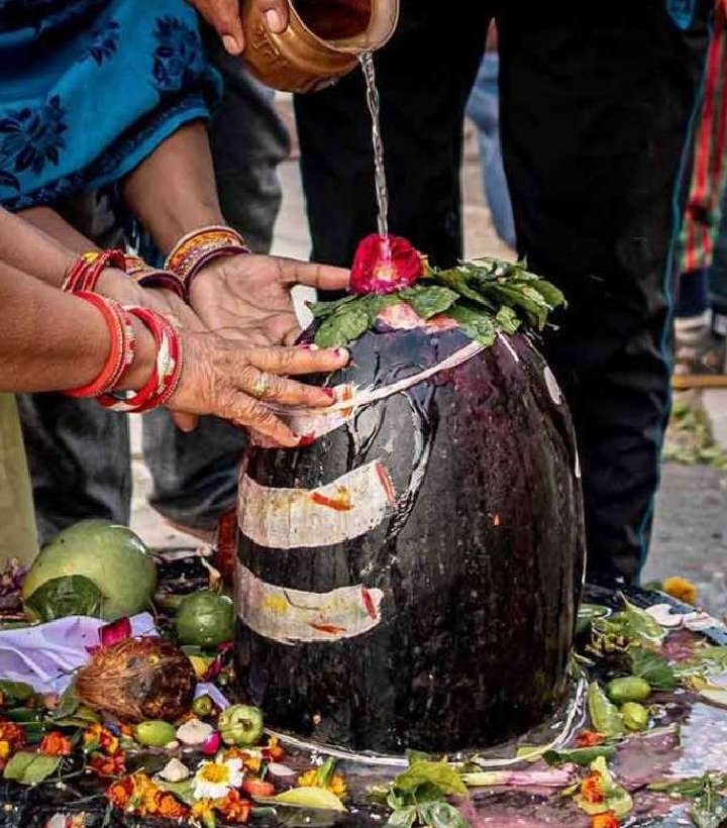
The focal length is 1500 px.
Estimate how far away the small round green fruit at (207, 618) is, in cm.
229.3
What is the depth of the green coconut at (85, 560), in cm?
231.4
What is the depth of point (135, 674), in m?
2.04
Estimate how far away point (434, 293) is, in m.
2.07
